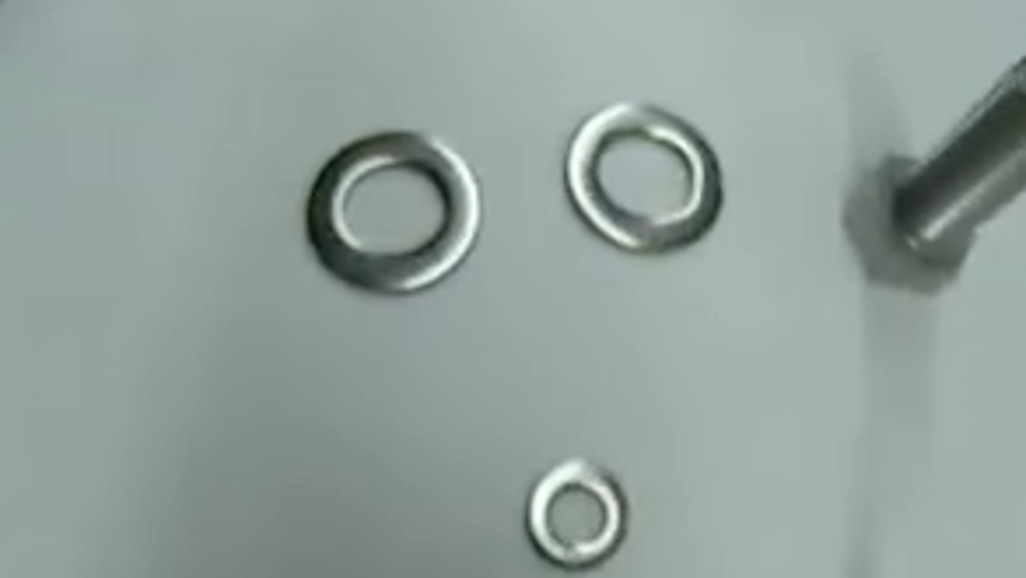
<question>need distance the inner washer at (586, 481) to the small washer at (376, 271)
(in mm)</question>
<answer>58 mm</answer>
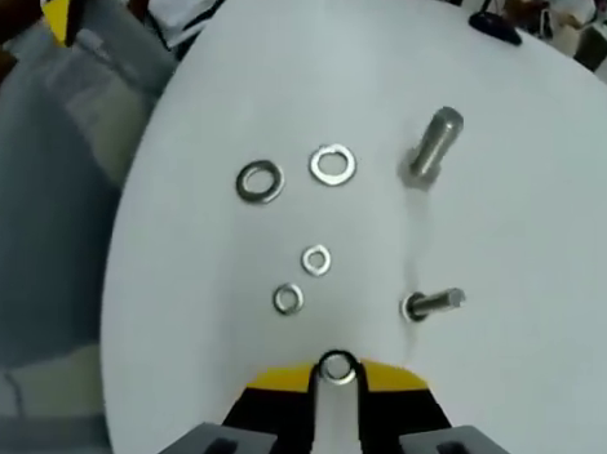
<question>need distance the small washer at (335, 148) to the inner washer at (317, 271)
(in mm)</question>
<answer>96 mm</answer>
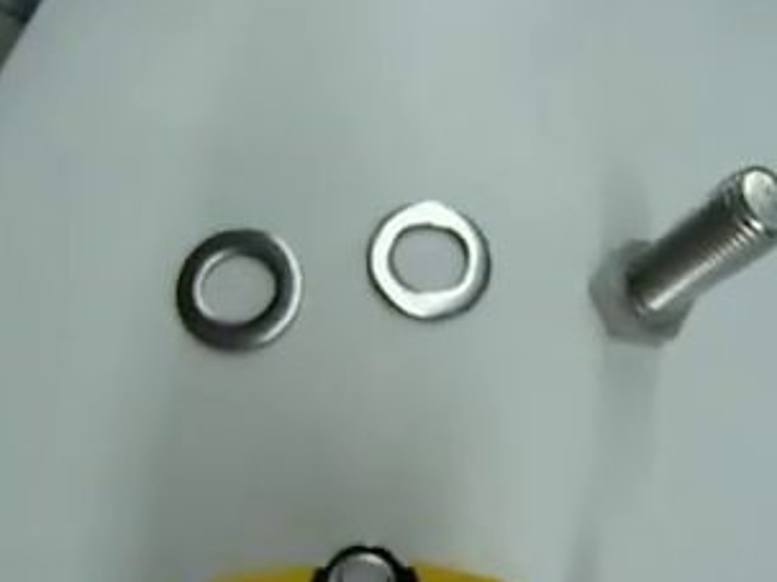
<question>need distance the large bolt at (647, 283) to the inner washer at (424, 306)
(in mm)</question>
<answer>63 mm</answer>
